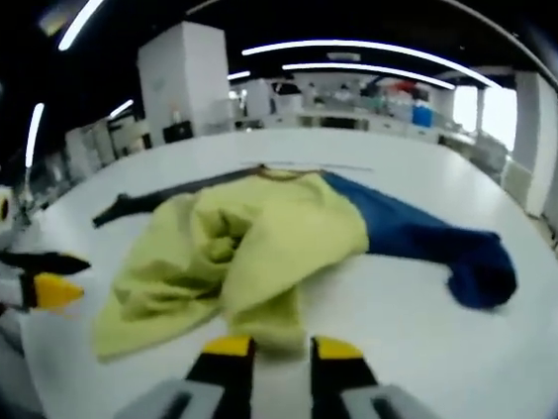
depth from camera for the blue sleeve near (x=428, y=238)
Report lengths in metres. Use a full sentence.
In camera coordinates, the blue sleeve near (x=428, y=238) has a depth of 0.166 metres.
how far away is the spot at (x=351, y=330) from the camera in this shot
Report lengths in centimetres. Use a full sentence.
Relative to the camera, the spot at (x=351, y=330) sits at a depth of 11.7 centimetres.
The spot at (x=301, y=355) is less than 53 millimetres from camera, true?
No
